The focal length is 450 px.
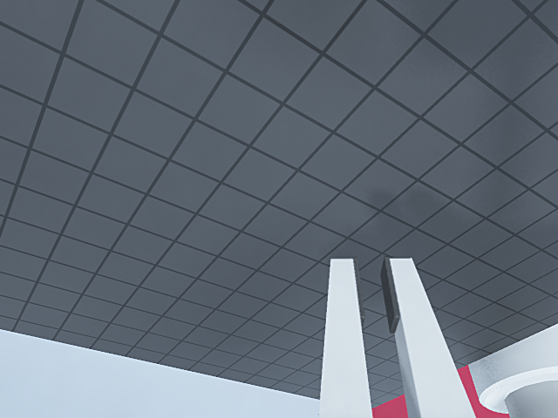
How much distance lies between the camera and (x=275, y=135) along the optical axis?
0.171 m

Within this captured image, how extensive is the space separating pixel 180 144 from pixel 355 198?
7.9 cm

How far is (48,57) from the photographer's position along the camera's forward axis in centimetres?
14.6

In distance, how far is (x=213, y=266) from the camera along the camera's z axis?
0.763 ft

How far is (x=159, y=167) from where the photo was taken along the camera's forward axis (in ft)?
0.596

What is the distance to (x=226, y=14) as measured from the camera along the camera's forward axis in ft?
0.448

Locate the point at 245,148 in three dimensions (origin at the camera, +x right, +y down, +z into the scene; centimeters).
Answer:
(-1.3, -2.4, 17.5)

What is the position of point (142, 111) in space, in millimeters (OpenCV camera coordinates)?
(-49, -35, 162)

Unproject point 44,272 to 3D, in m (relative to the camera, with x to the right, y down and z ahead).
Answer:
(-0.120, 0.032, 0.232)

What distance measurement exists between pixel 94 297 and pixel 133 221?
0.073 meters

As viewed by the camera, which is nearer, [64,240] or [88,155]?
[88,155]

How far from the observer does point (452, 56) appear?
148mm

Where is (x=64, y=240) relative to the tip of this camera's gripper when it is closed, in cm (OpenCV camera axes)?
(-12.9, -0.2, 7.9)

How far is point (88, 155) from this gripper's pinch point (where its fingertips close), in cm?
11.6

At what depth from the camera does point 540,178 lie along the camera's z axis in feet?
0.626

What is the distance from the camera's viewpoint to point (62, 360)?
1742 mm

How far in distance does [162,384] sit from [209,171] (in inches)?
77.70

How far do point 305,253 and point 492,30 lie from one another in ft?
0.423

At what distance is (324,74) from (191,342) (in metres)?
0.208

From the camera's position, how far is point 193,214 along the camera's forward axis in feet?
0.665

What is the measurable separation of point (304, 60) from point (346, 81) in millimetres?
17
